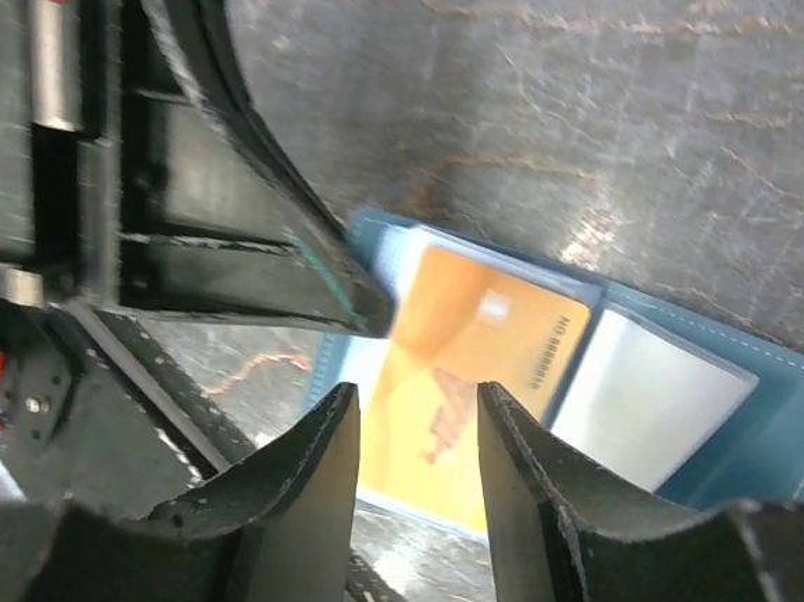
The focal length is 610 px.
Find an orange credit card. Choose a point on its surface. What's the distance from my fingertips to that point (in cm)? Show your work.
Where the fingertips would meet: pixel (418, 395), depth ≈ 14.9 cm
Orange credit card: pixel (486, 329), depth ≈ 20.1 cm
Ahead = object depth − fingertip depth = 20.1 − 14.9 = 5.2 cm
Right of the fingertips ≈ 2.2 cm
Down from the fingertips ≈ -1.6 cm
Straight-line distance = √(ahead² + right² + down²) = √(5.2² + 2.2² + (-1.6)²) = 5.9 cm
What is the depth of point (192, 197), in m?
0.174
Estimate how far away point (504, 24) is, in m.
0.214
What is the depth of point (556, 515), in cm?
6.9
